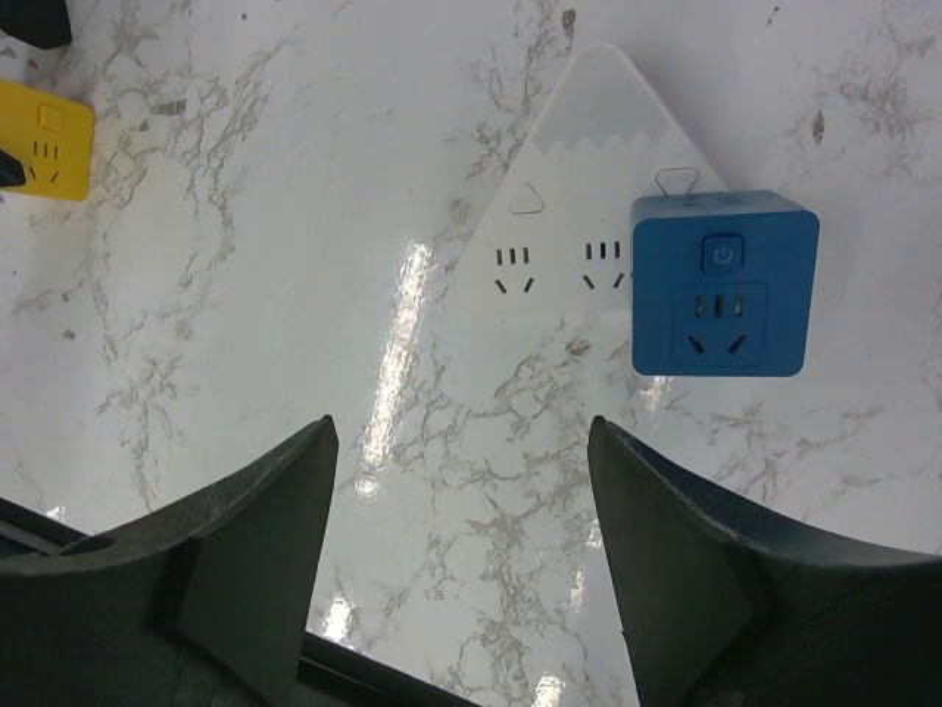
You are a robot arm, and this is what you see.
Is pulling the blue socket cube at column 724, row 302 to the left in the photo a way to move it away from the white triangular power strip?
No
Suppose a calibration error shifted a marker from the white triangular power strip to the blue socket cube at column 724, row 302. In which direction is the shift, left or right?
Right
